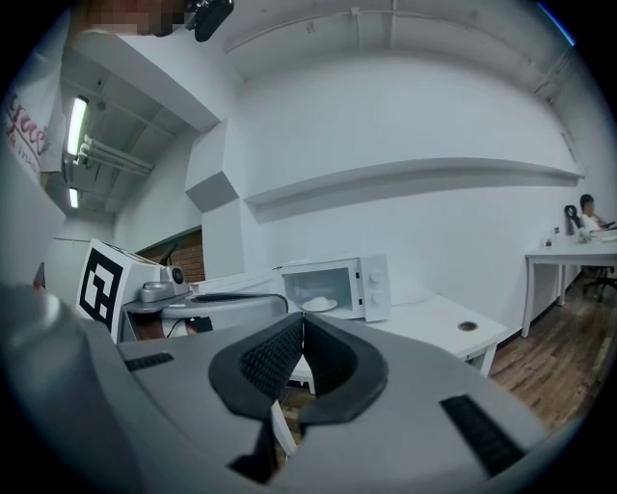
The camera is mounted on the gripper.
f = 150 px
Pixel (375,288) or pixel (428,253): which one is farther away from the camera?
pixel (428,253)

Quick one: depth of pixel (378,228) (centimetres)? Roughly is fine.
83 cm

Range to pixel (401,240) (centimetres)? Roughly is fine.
79 cm

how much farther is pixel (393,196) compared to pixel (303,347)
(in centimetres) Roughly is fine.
71 cm

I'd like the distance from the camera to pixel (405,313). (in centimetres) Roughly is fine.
49 cm

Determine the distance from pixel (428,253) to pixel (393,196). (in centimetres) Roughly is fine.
41 cm

